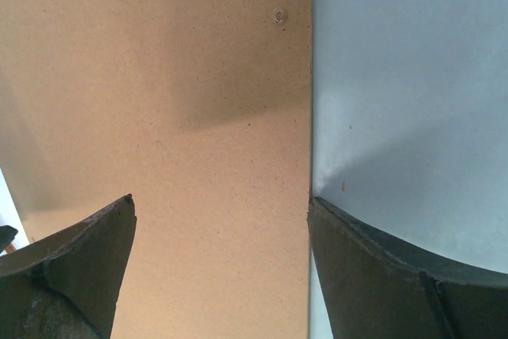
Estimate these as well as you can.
The distance separating the small round dimple at (279, 12) from the fingertips is 8.2 cm.
